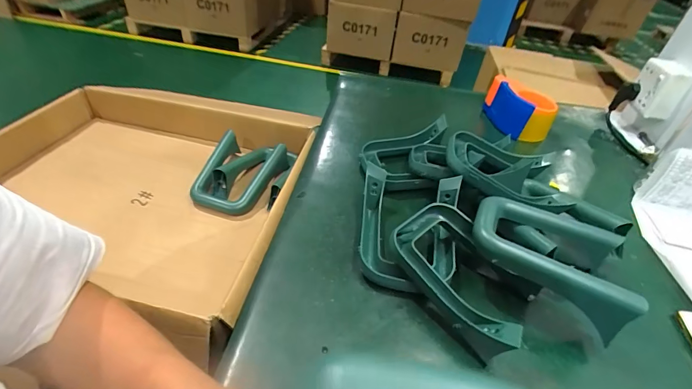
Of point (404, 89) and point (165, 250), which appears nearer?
point (165, 250)

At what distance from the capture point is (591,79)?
3.528ft

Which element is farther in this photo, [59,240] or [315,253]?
[315,253]

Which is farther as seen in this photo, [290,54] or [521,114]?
[290,54]

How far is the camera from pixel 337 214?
487mm

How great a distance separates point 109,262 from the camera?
480mm

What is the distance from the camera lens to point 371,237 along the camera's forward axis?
44.0 cm

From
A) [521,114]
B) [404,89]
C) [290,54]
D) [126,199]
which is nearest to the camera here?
[126,199]

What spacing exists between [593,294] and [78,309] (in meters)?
0.454

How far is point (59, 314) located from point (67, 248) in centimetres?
5.7

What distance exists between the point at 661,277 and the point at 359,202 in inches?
15.30

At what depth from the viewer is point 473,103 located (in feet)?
2.559

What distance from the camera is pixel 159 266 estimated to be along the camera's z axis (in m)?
0.490

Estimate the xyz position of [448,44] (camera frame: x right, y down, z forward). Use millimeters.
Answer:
(717, -1043, 2428)

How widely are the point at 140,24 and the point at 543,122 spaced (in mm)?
2655

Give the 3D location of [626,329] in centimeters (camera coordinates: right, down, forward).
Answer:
(30.3, 14.6, 37.7)

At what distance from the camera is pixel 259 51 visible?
246.9 cm

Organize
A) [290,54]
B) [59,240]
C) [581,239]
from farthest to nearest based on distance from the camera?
[290,54]
[581,239]
[59,240]

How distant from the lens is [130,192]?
0.578m

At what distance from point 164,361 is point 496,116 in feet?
2.186

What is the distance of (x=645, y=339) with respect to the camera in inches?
14.62

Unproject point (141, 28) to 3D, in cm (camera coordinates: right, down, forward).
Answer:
(-138.9, -112.6, 237.3)

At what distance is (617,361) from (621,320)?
0.216 ft
